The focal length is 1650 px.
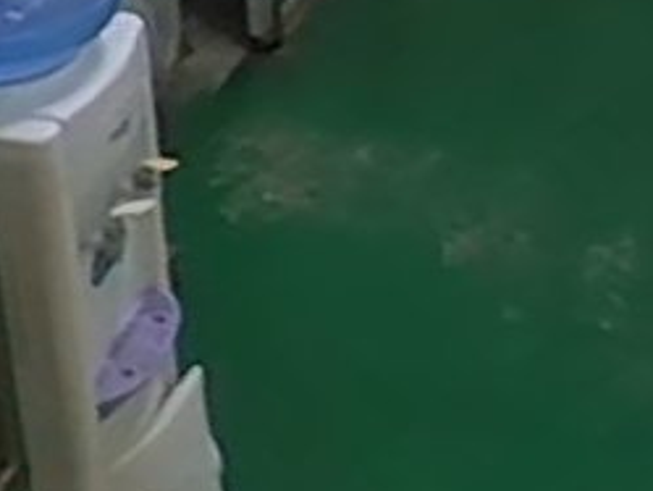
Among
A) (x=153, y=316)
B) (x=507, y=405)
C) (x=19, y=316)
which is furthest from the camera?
(x=507, y=405)

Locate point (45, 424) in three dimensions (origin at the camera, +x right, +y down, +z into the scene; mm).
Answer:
(-264, 168, 1539)

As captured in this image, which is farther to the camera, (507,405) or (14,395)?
(507,405)

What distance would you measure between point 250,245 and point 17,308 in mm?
616

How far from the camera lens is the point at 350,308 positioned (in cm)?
204.8

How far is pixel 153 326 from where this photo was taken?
5.578 ft

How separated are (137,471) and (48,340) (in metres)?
0.22

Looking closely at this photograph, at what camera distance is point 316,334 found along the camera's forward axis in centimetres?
205.7

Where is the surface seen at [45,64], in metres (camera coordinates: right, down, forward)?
(-0.250, -0.162, 1.455)

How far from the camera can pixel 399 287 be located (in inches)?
79.79

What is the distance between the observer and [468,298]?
2.05 meters

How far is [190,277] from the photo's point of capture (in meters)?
2.06

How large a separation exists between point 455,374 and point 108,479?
506mm

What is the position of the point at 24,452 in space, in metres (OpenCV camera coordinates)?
(-0.283, 0.195, 1.534)

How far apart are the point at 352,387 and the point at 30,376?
587 mm

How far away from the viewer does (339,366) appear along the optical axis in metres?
2.03

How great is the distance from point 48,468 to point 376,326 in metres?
0.58

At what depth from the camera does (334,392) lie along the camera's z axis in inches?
80.07

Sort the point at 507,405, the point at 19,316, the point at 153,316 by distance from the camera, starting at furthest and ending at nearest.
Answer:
the point at 507,405 → the point at 153,316 → the point at 19,316

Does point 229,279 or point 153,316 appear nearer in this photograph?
point 153,316

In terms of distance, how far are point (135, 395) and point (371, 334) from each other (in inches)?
17.00

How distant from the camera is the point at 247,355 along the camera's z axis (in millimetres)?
2061
